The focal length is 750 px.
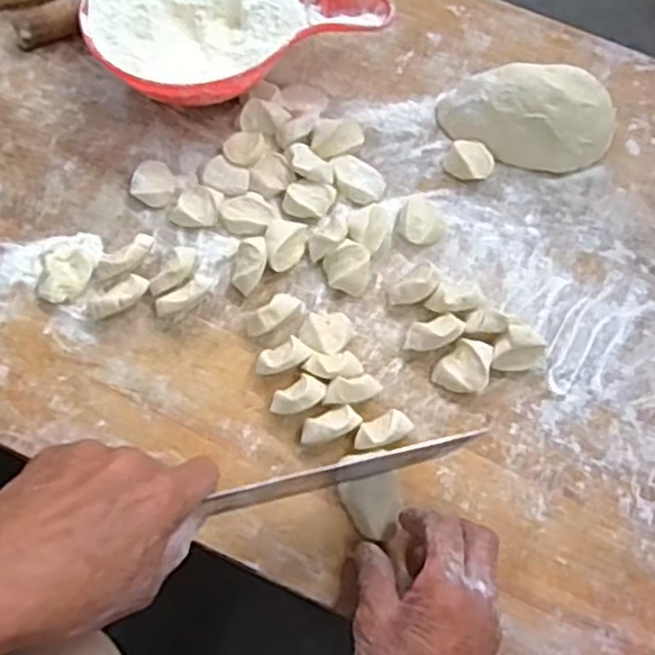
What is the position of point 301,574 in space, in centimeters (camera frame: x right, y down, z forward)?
(-1.6, 15.5, 48.6)

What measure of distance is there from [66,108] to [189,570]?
460mm

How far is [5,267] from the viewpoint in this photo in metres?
0.551

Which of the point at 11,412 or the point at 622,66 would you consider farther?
the point at 622,66

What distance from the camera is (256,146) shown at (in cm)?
58.5

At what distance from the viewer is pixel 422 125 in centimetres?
61.4

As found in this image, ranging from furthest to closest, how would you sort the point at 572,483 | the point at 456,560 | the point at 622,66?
the point at 622,66
the point at 572,483
the point at 456,560

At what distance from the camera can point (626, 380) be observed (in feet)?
1.780

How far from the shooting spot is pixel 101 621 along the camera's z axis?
33.1 cm

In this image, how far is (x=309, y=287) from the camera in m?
0.558

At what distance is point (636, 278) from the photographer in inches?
22.60

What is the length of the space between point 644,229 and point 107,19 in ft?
1.483

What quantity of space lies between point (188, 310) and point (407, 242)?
0.570ft

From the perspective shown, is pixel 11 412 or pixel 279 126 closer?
pixel 11 412

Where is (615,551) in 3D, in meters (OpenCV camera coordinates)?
(0.189, 0.145, 0.500)

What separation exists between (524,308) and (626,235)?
0.364 ft

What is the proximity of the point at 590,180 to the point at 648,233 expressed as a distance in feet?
0.205

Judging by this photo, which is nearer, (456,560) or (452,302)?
(456,560)

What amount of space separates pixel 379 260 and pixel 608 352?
0.597 feet

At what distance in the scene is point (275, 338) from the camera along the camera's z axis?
541mm

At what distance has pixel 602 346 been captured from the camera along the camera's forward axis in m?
0.552

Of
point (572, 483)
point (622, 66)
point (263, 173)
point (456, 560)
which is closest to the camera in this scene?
point (456, 560)

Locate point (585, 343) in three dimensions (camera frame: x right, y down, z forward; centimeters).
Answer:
(19.1, 1.0, 55.2)
